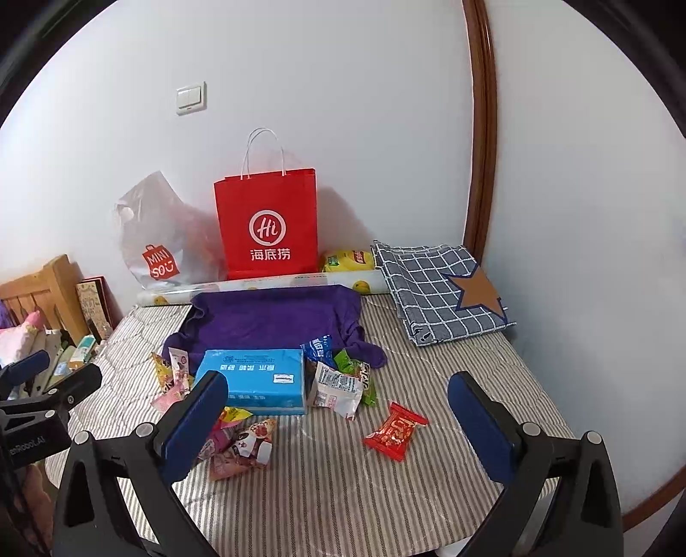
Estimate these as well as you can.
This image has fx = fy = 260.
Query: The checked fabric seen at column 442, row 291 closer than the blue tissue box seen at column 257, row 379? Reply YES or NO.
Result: NO
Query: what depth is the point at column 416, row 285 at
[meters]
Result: Approx. 0.570 m
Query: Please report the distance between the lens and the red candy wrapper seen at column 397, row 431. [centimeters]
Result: Approx. 29.4 cm
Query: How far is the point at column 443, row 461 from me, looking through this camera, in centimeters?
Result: Approx. 27.1 cm
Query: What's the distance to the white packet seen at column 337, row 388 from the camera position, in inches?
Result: Approx. 13.7 in
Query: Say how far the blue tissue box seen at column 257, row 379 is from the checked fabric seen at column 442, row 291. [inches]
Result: Approx. 16.9 in
